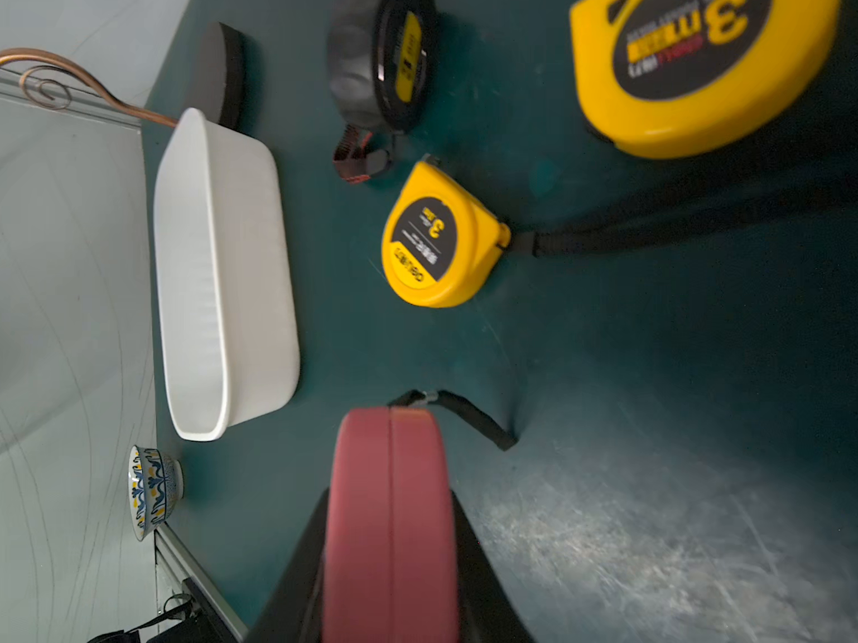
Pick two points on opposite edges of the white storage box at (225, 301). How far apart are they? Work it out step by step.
True span ≈ 20.8 cm
Opposite edges: (209, 122), (237, 422)
Span in the image = √((237 - 209)² + (422 - 122)²) = 301 px
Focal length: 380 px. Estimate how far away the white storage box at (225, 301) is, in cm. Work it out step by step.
Depth = focal length × true span / span in the image = 380 × 20.8 / 301 = 26.3 cm
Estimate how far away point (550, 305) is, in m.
0.158
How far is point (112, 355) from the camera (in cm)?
68.8
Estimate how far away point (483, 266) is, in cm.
16.5
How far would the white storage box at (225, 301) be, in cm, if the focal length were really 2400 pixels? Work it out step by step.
Depth = focal length × true span / span in the image = 2400 × 20.8 / 301 = 165.8 cm
